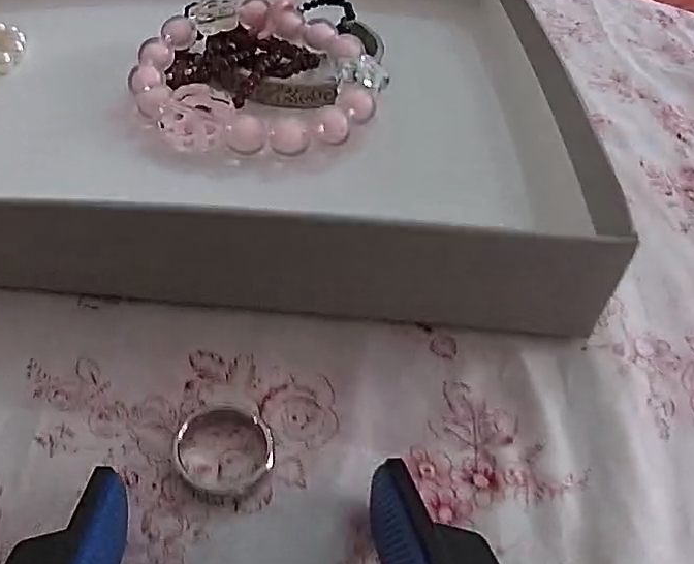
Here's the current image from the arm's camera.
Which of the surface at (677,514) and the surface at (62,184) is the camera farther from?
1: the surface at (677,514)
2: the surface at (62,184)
2: the surface at (62,184)
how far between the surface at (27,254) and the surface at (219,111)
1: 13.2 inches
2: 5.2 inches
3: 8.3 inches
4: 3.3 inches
4: 3.3 inches
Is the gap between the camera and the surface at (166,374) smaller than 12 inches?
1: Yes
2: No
1: Yes
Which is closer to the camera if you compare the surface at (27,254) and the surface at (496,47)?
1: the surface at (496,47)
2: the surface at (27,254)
2: the surface at (27,254)
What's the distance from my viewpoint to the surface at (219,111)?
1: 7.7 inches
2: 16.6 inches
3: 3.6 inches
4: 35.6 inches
1: 7.7 inches
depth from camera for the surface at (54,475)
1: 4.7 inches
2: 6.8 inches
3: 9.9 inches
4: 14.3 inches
1: 4.7 inches
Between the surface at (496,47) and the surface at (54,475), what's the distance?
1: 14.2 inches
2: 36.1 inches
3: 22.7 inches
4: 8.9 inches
4: 8.9 inches
